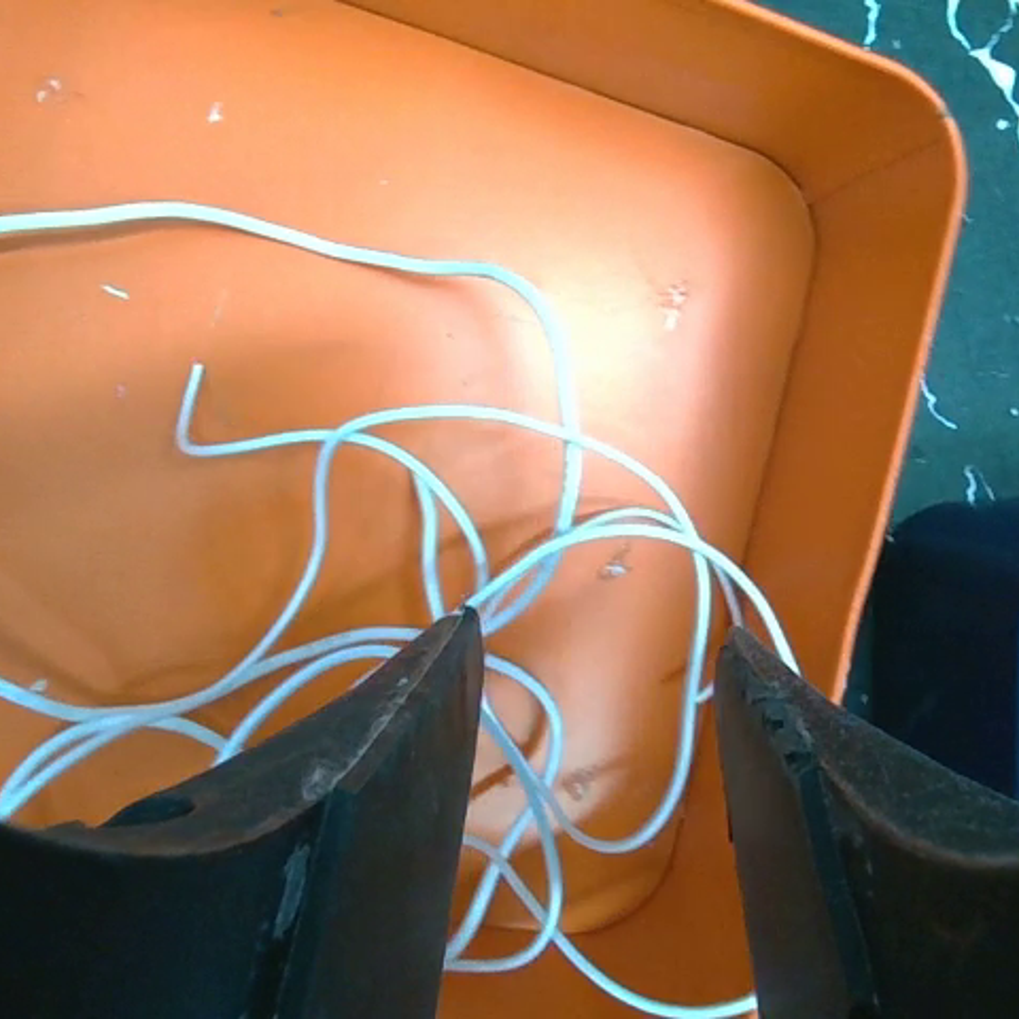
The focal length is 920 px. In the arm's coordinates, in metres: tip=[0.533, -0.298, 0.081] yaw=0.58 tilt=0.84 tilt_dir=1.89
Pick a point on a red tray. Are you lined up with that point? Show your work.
Red tray: at (828, 190)
Where the gripper would land, going straight down: (528, 584)
Gap right in the picture ~ 0.065 m
Gap up in the picture ~ 0.085 m
Picture right, in the arm's axes = (cos(yaw), sin(yaw)) = (cos(0.58), sin(0.58)) = (0.836, 0.548)
Picture up, in the arm's axes = (-sin(yaw), cos(yaw)) = (-0.548, 0.836)
Move = gap right * picture right + gap up * picture up = 0.065 * (0.836, 0.548) + 0.085 * (-0.548, 0.836) = (0.008, 0.107) m
Goal = tip + move = (0.533, -0.298) + (0.008, 0.107) = (0.541, -0.191) m
Length of the move = sqrt(0.008**2 + 0.107**2) = 0.107 m
Lined up (within 0.02 m)? 0.107 >= 0.02, so no
